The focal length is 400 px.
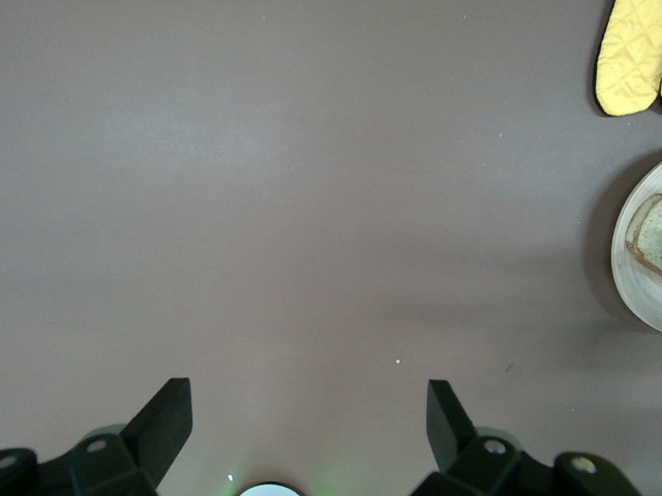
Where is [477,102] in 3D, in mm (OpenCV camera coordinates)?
(215, -226, 601)

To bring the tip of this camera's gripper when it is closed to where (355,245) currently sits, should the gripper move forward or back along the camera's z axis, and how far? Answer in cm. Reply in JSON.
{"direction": "forward", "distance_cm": 47.1}

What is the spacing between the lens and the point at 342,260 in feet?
2.100

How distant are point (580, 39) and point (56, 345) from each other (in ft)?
3.138

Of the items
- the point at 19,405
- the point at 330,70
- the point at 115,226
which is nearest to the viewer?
the point at 330,70

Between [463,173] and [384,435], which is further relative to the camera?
[384,435]

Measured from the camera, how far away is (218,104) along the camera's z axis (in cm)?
60.3

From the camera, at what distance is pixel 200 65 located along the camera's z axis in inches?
23.39

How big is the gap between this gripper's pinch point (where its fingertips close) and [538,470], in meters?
0.088

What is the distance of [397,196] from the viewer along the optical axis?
62.3 centimetres

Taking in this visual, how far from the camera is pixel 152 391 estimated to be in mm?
677

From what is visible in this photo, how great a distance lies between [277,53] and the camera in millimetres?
591

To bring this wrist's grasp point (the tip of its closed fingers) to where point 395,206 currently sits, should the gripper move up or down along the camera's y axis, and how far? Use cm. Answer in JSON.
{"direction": "up", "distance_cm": 13.4}

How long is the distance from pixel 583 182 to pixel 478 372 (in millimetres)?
348

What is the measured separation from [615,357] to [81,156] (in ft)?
3.029

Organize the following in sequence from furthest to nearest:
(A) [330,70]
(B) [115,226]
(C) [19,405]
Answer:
1. (C) [19,405]
2. (B) [115,226]
3. (A) [330,70]

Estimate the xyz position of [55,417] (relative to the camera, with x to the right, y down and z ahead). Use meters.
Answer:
(-0.481, 0.286, 0.686)

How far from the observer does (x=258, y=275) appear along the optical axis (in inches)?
25.37

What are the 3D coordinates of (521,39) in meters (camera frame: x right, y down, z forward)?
(0.277, -0.314, 0.587)

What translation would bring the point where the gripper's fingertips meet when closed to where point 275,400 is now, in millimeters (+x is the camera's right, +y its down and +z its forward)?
(-89, 189, 515)

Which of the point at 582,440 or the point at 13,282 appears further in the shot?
the point at 582,440

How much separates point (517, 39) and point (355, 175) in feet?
1.016

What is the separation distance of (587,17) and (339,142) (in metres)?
0.403

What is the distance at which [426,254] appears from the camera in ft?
2.093

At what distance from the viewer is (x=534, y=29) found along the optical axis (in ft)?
1.917

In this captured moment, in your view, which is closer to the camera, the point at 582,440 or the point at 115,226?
the point at 115,226

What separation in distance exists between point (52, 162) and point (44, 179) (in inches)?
1.14
